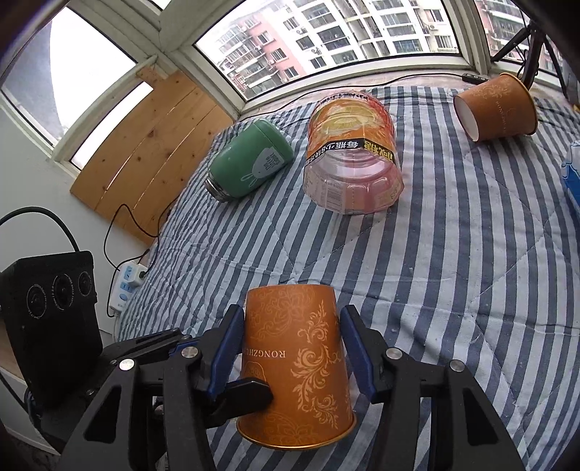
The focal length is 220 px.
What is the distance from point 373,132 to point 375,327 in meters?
0.14

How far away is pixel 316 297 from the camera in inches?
4.43

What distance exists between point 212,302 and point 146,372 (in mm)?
187

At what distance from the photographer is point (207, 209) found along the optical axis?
1.211 ft

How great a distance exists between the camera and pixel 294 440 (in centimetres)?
7.6

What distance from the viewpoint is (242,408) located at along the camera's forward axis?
8.4 cm

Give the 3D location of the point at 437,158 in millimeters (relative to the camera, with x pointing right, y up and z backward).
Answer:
(148, 93, -175)

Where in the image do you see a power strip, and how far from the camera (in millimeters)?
(127, 286), 425 millimeters

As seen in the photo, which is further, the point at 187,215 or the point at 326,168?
the point at 187,215

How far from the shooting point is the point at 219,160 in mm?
277

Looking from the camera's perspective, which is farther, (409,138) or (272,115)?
(272,115)

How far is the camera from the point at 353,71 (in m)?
0.37

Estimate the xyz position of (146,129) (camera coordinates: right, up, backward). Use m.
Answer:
(-0.377, 0.320, -0.430)

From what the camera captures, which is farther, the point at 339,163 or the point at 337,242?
the point at 337,242

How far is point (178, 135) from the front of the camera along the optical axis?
0.50 meters

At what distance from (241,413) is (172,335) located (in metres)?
0.09

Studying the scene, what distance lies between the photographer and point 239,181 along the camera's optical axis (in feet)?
0.93

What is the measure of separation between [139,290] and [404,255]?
47.8 centimetres
